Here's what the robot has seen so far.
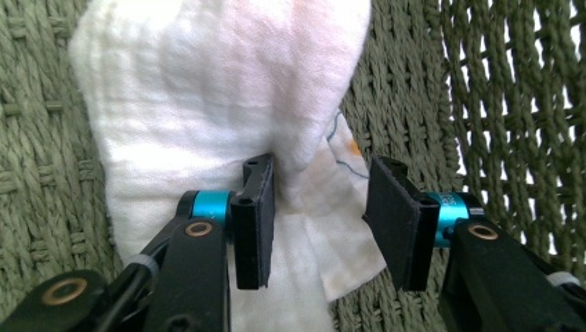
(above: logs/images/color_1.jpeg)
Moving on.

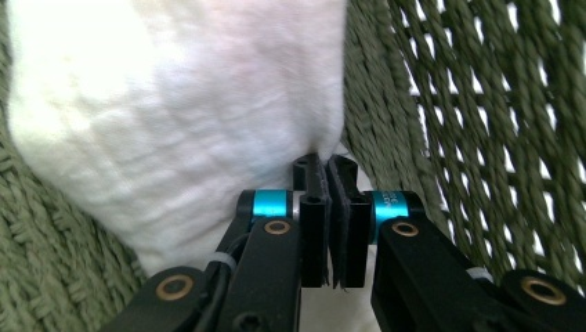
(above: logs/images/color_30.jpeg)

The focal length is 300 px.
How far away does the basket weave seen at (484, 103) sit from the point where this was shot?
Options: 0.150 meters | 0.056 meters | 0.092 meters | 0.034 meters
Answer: 0.092 meters
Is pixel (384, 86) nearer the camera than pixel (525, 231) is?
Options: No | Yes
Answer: No
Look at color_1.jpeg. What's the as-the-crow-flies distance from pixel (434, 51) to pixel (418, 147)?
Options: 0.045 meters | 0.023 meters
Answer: 0.045 meters
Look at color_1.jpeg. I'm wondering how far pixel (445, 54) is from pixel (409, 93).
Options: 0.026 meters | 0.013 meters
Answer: 0.026 meters
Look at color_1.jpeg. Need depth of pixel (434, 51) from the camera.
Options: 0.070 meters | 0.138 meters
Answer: 0.138 meters
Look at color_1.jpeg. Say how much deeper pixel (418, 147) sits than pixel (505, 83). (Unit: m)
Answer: 0.021 meters
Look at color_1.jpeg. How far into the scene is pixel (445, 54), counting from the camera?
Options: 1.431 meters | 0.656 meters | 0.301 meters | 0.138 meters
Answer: 0.138 meters
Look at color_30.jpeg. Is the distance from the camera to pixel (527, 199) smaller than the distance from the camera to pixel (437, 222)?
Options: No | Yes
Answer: Yes
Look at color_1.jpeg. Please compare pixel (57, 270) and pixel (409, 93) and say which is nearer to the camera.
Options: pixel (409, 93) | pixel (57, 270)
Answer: pixel (57, 270)
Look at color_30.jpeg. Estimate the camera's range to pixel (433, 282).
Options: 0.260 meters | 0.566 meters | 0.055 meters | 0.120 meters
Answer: 0.055 meters
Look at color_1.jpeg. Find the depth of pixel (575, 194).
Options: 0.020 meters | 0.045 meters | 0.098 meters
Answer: 0.098 meters
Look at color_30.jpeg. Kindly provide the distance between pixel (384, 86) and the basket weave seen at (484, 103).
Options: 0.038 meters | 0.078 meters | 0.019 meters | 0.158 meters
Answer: 0.038 meters
